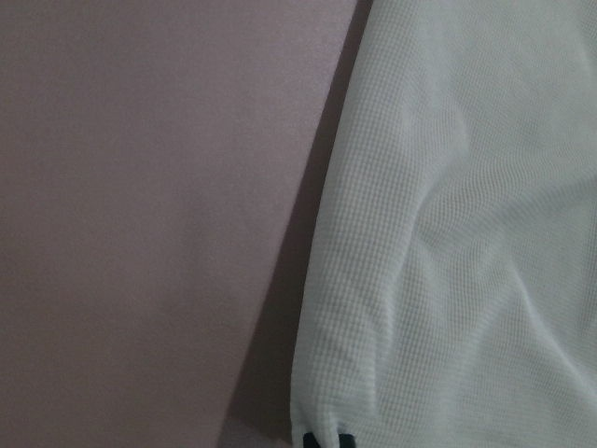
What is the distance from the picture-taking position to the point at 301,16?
0.186 metres

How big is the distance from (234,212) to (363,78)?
0.086 meters

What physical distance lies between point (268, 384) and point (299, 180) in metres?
0.080

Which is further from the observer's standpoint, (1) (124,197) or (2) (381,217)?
(2) (381,217)

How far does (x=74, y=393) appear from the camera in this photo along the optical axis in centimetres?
13.4

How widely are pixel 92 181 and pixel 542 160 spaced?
0.234 m

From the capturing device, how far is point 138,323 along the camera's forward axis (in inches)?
5.70

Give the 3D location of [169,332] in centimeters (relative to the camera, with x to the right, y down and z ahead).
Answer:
(-4.4, 3.6, 14.9)

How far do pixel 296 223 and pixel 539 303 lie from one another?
15.5 cm

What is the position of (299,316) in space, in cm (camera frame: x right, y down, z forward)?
(0.0, 3.6, 17.2)

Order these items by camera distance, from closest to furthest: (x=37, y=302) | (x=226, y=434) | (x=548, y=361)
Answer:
(x=37, y=302) → (x=226, y=434) → (x=548, y=361)

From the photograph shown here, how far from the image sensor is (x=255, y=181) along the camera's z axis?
0.169 metres

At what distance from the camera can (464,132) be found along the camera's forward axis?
22.4 cm

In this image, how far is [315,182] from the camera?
0.596ft

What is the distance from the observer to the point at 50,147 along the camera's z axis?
13.8cm

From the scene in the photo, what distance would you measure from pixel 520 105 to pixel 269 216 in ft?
0.558

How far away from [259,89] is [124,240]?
0.258 feet

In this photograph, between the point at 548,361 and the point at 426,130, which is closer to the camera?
the point at 426,130

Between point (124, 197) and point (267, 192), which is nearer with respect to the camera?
point (124, 197)

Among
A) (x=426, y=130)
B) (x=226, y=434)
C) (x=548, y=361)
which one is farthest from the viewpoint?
(x=548, y=361)

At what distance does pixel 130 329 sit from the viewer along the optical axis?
143 mm

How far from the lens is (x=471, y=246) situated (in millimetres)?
215

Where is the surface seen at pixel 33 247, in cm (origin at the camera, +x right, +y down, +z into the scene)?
(-8.2, 0.7, 13.3)
